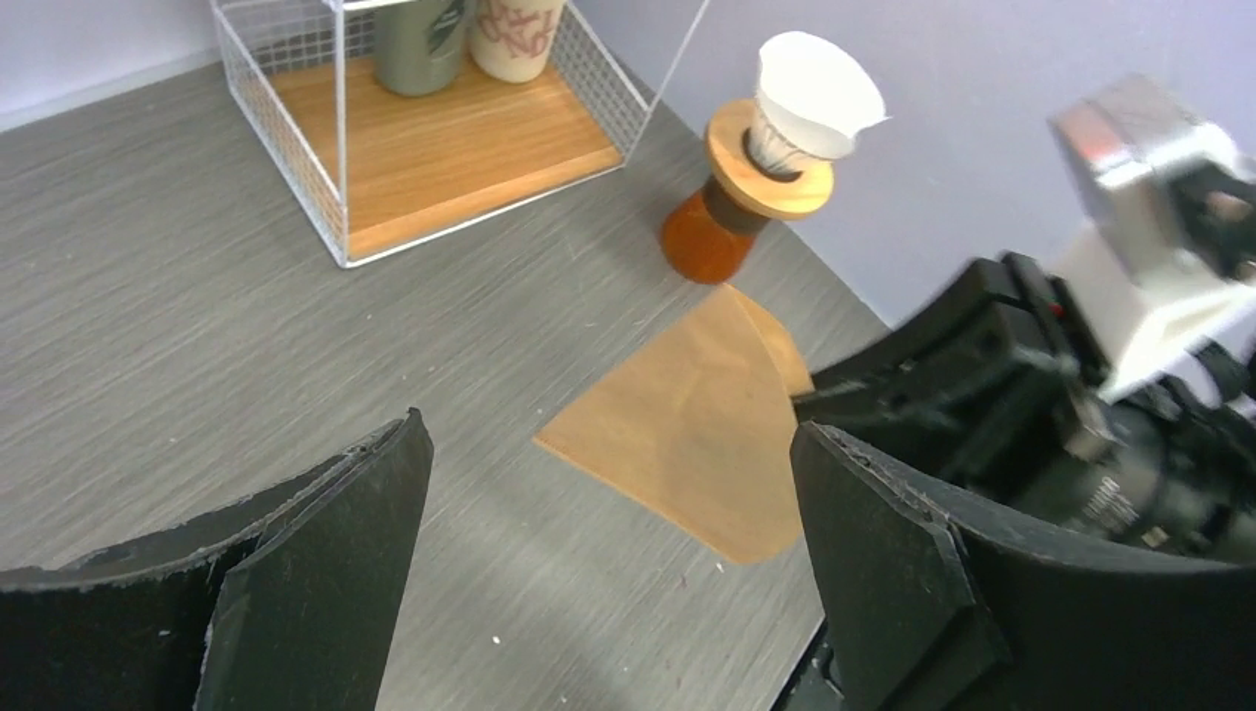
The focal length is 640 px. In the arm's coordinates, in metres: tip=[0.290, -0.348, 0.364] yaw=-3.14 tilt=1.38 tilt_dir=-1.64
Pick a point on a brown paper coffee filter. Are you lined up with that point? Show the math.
Brown paper coffee filter: pixel (677, 430)
Where the gripper would land if lowered straight down: (444, 613)
Error right in the image ≈ 0.049 m
Error up in the image ≈ 0.035 m
Image right, in the arm's axes = (cos(yaw), sin(yaw)) = (cos(-3.14), sin(-3.14)) = (-1.000, -0.002)
Image up, in the arm's axes = (-sin(yaw), cos(yaw)) = (0.002, -1.000)
Move = error right × image right + error up × image up = 0.049 × (-1.000, -0.002) + 0.035 × (0.002, -1.000) = (-0.049, -0.035) m
Goal = tip + move = (0.290, -0.348) + (-0.049, -0.035) = (0.241, -0.383) m
Length of the move = √((-0.049)² + (-0.035)²) = 0.060 m
Lined up (within 0.02 m)? 0.060 ≥ 0.02, so no
